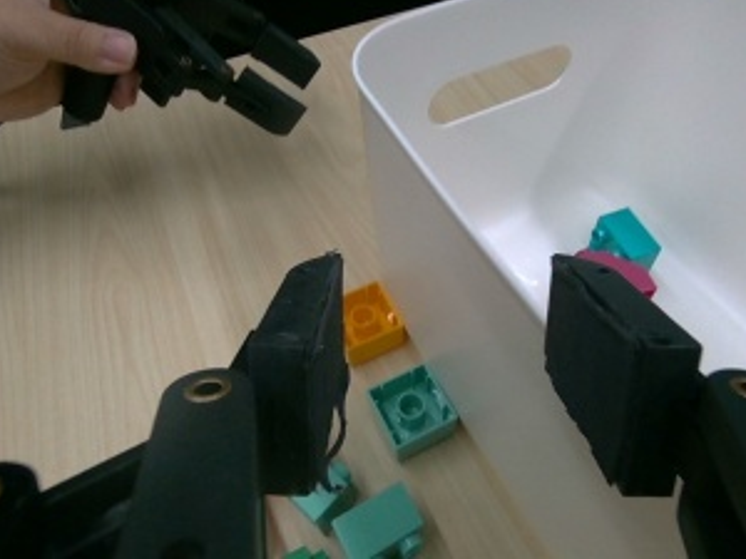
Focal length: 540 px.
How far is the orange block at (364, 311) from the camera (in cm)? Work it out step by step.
Real size ≈ 3.8 cm
Endpoints: (355, 288), (382, 355)
Size in the image = √((382 − 355)² + (355 − 288)²) = 72 px
Distance = focal length × real size ÷ size in the image = 540 × 3.8 ÷ 72 = 28.5 cm
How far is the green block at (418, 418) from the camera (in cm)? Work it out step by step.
Real size ≈ 3.4 cm
Endpoints: (397, 376), (430, 442)
Size in the image = √((430 − 397)² + (442 − 376)²) = 74 px
Distance = focal length × real size ÷ size in the image = 540 × 3.4 ÷ 74 = 24.8 cm
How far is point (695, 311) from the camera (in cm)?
29.2
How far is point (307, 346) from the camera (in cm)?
7.0
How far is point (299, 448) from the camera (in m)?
0.07
